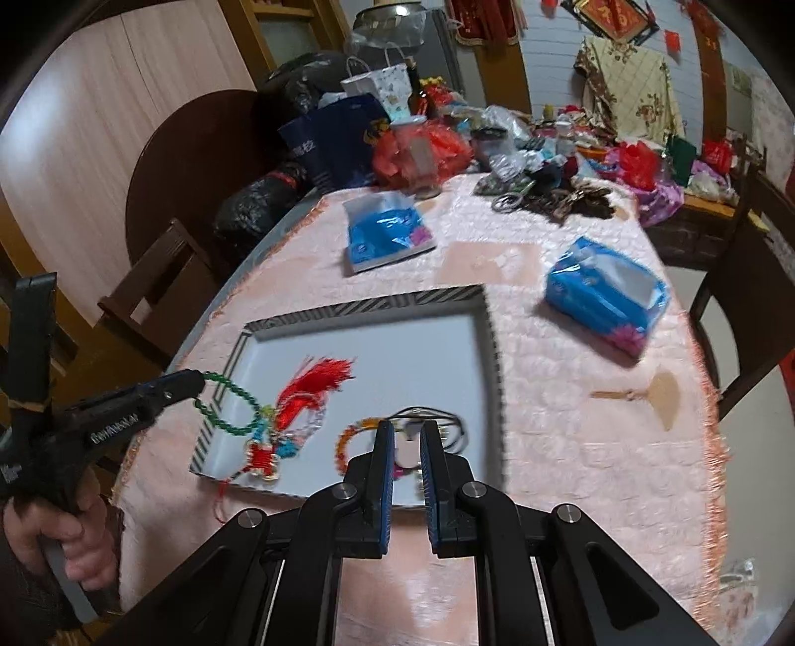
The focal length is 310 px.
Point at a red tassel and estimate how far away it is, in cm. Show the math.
Location: (307, 389)
Opposite edges: (275, 418), (339, 359)
Size in the image = sqrt((339 - 275)**2 + (418 - 359)**2) = 87 px
Real size ~ 10.0 cm
Distance from the camera = focal length * real size / size in the image = 310 * 10.0 / 87 = 35.6 cm
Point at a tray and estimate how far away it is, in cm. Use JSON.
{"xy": [421, 348], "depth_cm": 33.3}
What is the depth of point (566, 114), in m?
1.600
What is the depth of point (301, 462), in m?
0.285
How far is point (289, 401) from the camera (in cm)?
33.3
